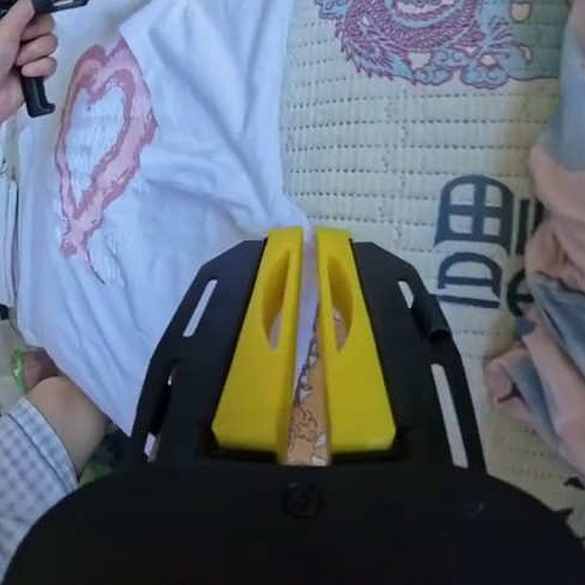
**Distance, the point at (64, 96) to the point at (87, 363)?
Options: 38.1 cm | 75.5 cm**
38.1 cm

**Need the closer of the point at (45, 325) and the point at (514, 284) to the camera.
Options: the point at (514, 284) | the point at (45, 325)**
the point at (514, 284)

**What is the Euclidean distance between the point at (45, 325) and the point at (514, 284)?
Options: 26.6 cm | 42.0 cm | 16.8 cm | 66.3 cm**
66.3 cm

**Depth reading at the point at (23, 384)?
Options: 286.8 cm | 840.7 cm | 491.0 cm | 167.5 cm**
167.5 cm

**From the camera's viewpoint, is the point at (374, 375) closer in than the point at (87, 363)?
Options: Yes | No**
Yes

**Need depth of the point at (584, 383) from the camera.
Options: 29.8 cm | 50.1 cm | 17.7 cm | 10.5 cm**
10.5 cm

